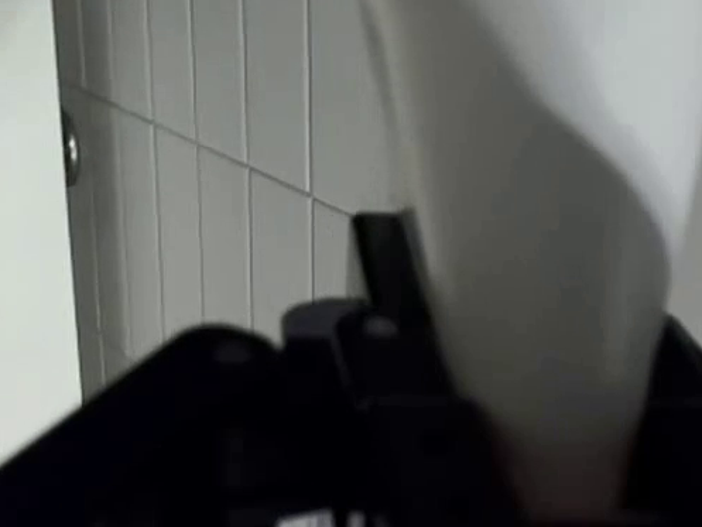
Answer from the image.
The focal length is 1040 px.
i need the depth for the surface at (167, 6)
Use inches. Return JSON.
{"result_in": 27.7}

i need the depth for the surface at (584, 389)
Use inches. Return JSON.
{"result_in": 4.7}

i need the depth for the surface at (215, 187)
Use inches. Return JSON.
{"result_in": 27.2}

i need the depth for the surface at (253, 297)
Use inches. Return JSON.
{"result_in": 26.5}

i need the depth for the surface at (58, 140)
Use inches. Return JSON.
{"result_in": 32.4}

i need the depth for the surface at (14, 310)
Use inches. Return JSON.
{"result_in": 33.2}

